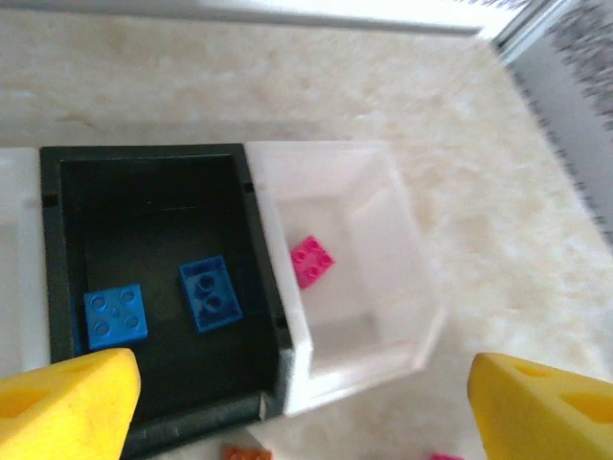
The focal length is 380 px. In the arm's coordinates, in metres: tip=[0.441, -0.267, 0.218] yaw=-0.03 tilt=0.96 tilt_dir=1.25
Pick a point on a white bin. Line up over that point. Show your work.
White bin: at (367, 325)
Where the gripper would land: (191, 397)
Offset right in the picture ≈ 0.141 m
Offset up in the picture ≈ 0.061 m
Picture right, in the arm's axes = (cos(yaw), sin(yaw)) = (cos(-0.03), sin(-0.03)) = (1.000, -0.030)
Picture up, in the arm's axes = (-sin(yaw), cos(yaw)) = (0.030, 1.000)
Move = offset right × picture right + offset up × picture up = 0.141 × (1.000, -0.030) + 0.061 × (0.030, 1.000) = (0.143, 0.057) m
Goal = tip + move = (0.441, -0.267) + (0.143, 0.057) = (0.584, -0.210) m
Distance to move = √(0.143² + 0.057²) = 0.154 m
Lined up before the move (within 0.02 m)? 0.154 ≥ 0.02, so no
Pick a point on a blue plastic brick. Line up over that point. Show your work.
Blue plastic brick: at (113, 310)
Where the gripper would land: (191, 397)
Offset right in the picture ≈ -0.057 m
Offset up in the picture ≈ 0.045 m
Picture right, in the arm's axes = (cos(yaw), sin(yaw)) = (cos(-0.03), sin(-0.03)) = (1.000, -0.030)
Picture up, in the arm's axes = (-sin(yaw), cos(yaw)) = (0.030, 1.000)
Move = offset right × picture right + offset up × picture up = -0.057 × (1.000, -0.030) + 0.045 × (0.030, 1.000) = (-0.056, 0.047) m
Goal = tip + move = (0.441, -0.267) + (-0.056, 0.047) = (0.385, -0.220) m
Distance to move = √((-0.056)² + 0.047²) = 0.073 m
Lined up before the move (within 0.02 m)? 0.073 ≥ 0.02, so no
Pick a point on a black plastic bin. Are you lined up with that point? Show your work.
Black plastic bin: at (132, 213)
Where the gripper would land: (191, 397)
Offset right in the picture ≈ -0.061 m
Offset up in the picture ≈ 0.128 m
Picture right, in the arm's axes = (cos(yaw), sin(yaw)) = (cos(-0.03), sin(-0.03)) = (1.000, -0.030)
Picture up, in the arm's axes = (-sin(yaw), cos(yaw)) = (0.030, 1.000)
Move = offset right × picture right + offset up × picture up = -0.061 × (1.000, -0.030) + 0.128 × (0.030, 1.000) = (-0.057, 0.130) m
Goal = tip + move = (0.441, -0.267) + (-0.057, 0.130) = (0.384, -0.137) m
Distance to move = √((-0.057)² + 0.130²) = 0.142 m
Lined up (within 0.02 m)? 0.142 ≥ 0.02, so no
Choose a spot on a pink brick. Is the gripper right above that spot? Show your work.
Pink brick: at (311, 261)
Where the gripper would land: (191, 397)
Offset right in the picture ≈ 0.079 m
Offset up in the picture ≈ 0.103 m
Picture right, in the arm's axes = (cos(yaw), sin(yaw)) = (cos(-0.03), sin(-0.03)) = (1.000, -0.030)
Picture up, in the arm's axes = (-sin(yaw), cos(yaw)) = (0.030, 1.000)
Move = offset right × picture right + offset up × picture up = 0.079 × (1.000, -0.030) + 0.103 × (0.030, 1.000) = (0.082, 0.101) m
Goal = tip + move = (0.441, -0.267) + (0.082, 0.101) = (0.523, -0.166) m
Distance to move = √(0.082² + 0.101²) = 0.130 m
Lined up (within 0.02 m)? 0.130 ≥ 0.02, so no
